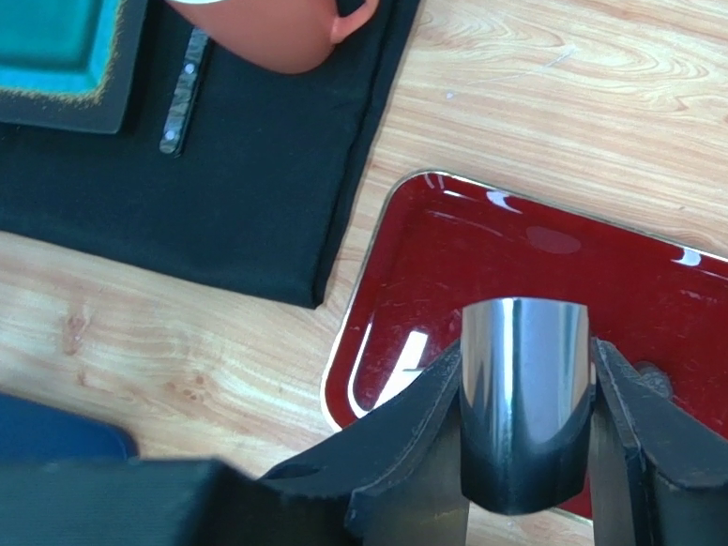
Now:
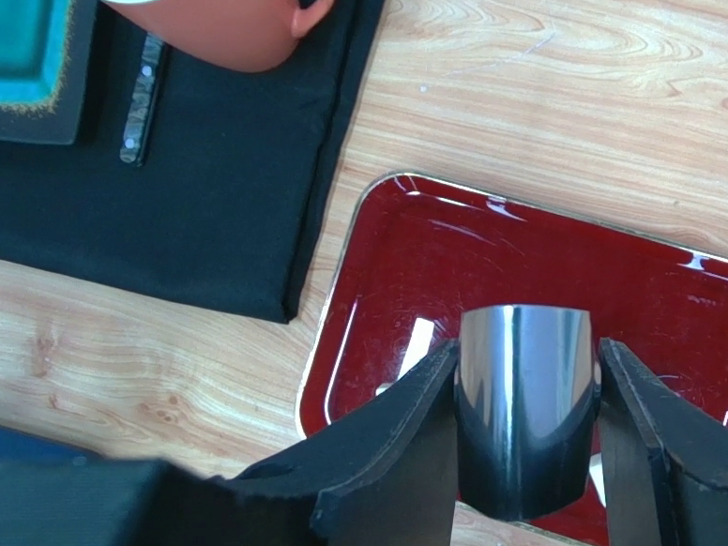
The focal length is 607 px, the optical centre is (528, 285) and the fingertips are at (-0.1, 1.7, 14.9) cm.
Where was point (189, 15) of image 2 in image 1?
[241, 17]
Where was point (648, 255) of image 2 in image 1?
[656, 255]
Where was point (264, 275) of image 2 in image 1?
[294, 262]
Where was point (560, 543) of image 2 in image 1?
[568, 522]
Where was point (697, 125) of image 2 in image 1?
[702, 137]
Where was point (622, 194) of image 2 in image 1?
[632, 198]
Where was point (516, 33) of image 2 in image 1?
[538, 48]
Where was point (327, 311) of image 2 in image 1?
[354, 299]
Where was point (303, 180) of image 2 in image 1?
[335, 175]
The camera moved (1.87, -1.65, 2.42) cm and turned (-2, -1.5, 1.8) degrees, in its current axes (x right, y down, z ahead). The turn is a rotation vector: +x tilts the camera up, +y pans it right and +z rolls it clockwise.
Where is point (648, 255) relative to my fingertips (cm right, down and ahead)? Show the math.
In image 1: (656, 255)
Lens distortion: small
Without the rotation = (656, 255) rotated by (2, 1.5, -1.8) degrees = (672, 229)
Parallax in y = 229 - 255 = -26 px
Pixels from centre = 229 - 285 = -56 px
Depth = (focal length × move down - pixels from centre × move ahead) / parallax = (607 × (-1.65) - (-56) × 2.42) / (-26) = (-1001.55 - (-135.52)) / (-26) = -866.03 / (-26) = 33.3 cm
Right of the camera = (x - centre x) × depth / focal length = (648 - 528) × 33.3 / 607 = 6.6 cm
Down from the camera = (y - centre y) × depth / focal length = (255 - 285) × 33.3 / 607 = -1.6 cm
Offset = (right, down, depth) - fingertips = (6.6, -1.6, 33.3) - (-0.1, 1.7, 14.9) = (6.7, -3.3, 18.4) cm
Between the fingers? no
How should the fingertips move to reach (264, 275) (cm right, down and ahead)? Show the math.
In image 1: (294, 262)
Lens distortion: small
Without the rotation = (294, 262) rotated by (2, 1.5, -1.8) degrees = (311, 248)
Parallax in x = 311 - 264 = 47 px
Pixels from centre = 311 - 528 = -217 px
Depth = (focal length × move right - pixels from centre × move ahead) / parallax = (607 × 1.87 - (-217) × 2.42) / 47 = (1135.09 - (-525.14)) / 47 = 1660.23 / 47 = 35.3 cm
Right of the camera = (x - centre x) × depth / focal length = (264 - 528) × 35.3 / 607 = -15.4 cm
Down from the camera = (y - centre y) × depth / focal length = (275 - 285) × 35.3 / 607 = -0.6 cm
Offset = (right, down, depth) - fingertips = (-15.4, -0.6, 35.3) - (-0.1, 1.7, 14.9) = (-15.3, -2.3, 20.4) cm
Between the fingers? no
